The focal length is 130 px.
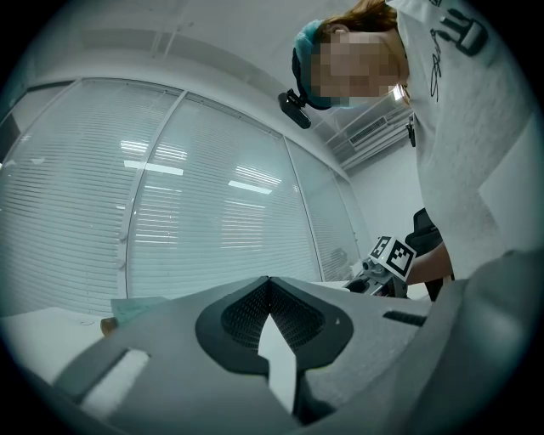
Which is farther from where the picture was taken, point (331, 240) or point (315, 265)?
point (331, 240)

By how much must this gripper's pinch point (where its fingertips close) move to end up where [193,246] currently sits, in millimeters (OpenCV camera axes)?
(-327, 85, 366)

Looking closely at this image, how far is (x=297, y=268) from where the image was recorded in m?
0.780

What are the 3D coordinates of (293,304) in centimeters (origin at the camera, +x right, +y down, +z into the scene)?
(1.5, 5.8, 7.1)

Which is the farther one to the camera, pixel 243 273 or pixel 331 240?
pixel 331 240

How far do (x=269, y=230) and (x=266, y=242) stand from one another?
78mm

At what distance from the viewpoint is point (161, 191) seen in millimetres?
457

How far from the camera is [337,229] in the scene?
133.8 centimetres

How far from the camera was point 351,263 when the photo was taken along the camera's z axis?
128.8 centimetres

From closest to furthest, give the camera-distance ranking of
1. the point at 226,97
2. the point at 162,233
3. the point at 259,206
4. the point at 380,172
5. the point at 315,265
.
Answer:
the point at 162,233 < the point at 259,206 < the point at 315,265 < the point at 226,97 < the point at 380,172

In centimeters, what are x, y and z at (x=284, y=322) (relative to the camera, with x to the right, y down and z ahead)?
(1.0, 8.0, 7.7)

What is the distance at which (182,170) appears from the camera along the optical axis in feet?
1.807

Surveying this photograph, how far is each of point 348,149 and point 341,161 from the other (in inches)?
14.42

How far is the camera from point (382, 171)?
2.320 m

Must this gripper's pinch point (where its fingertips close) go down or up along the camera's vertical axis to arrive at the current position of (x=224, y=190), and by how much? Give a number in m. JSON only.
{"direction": "up", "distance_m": 0.177}

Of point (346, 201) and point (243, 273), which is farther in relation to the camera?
point (346, 201)

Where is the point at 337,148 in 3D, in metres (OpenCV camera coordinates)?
(1.636, -1.610, 2.760)

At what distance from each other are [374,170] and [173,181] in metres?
3.606

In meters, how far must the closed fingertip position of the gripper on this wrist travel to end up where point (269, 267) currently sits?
0.605

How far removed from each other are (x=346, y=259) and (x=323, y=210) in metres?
0.604

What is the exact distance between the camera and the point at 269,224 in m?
0.775

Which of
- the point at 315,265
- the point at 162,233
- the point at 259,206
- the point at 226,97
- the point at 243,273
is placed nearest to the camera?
the point at 162,233

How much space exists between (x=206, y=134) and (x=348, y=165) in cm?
308.2

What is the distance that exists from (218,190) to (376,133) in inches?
126.49

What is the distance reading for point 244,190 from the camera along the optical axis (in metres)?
0.753

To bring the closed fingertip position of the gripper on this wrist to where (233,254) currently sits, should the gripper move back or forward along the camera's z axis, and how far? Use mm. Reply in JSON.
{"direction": "forward", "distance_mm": 463}

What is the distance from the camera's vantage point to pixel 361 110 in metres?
1.895
